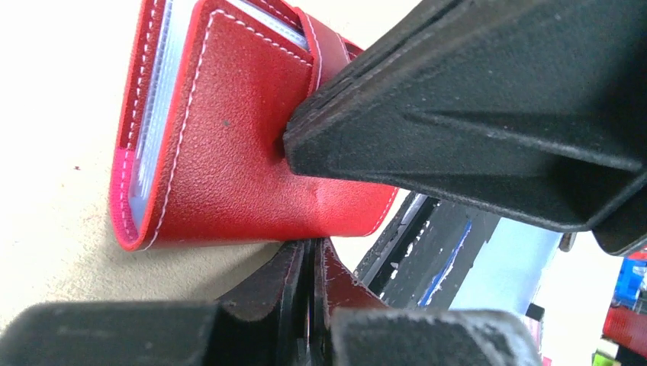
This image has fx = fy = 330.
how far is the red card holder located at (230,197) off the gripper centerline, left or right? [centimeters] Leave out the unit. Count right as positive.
-2.0
